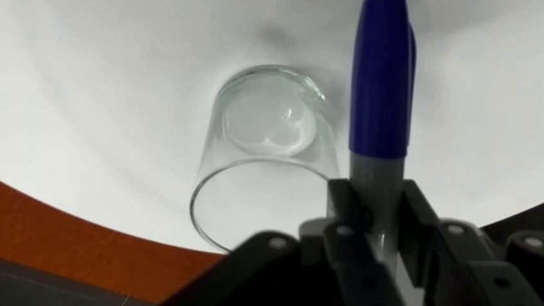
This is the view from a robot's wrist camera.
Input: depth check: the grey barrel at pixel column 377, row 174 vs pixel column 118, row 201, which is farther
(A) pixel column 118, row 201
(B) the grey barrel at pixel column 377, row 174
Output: (A)
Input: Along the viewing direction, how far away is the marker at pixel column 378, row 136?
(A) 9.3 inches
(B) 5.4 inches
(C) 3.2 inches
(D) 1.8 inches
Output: (B)
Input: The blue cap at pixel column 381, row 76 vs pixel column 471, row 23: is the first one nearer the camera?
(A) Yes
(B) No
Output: (A)
